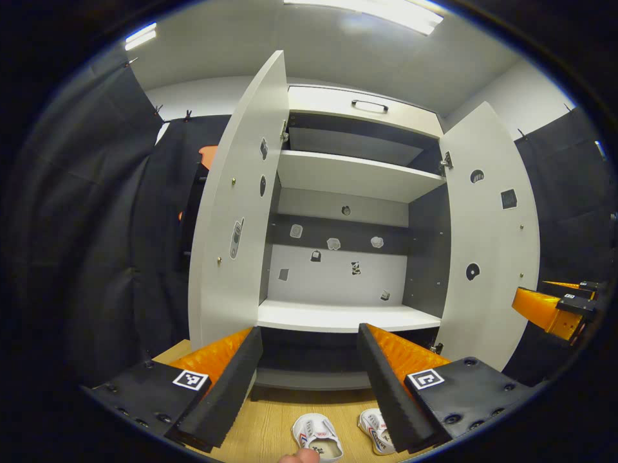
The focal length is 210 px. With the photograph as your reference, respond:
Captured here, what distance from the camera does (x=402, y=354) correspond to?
0.087 metres

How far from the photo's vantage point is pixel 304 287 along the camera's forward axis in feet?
2.261

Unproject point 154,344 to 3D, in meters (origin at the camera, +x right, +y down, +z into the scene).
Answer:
(-0.734, 0.603, 0.622)

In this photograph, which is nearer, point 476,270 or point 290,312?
point 476,270

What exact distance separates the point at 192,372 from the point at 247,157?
0.259 m

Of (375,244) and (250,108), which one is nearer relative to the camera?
(250,108)

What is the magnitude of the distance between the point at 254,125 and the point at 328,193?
1.652ft

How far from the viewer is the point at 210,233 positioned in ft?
0.565

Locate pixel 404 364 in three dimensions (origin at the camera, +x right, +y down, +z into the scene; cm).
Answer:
(4.9, 7.7, 7.5)

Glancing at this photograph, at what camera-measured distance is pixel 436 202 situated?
525 millimetres

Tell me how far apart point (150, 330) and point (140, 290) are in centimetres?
22.3

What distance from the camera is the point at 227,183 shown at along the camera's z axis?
7.70 inches

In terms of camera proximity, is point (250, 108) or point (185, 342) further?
point (185, 342)

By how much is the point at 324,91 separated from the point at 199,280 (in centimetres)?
67.6

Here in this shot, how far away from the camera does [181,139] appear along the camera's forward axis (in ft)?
2.798

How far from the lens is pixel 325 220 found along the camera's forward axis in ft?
2.349

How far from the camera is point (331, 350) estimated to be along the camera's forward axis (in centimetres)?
58.6

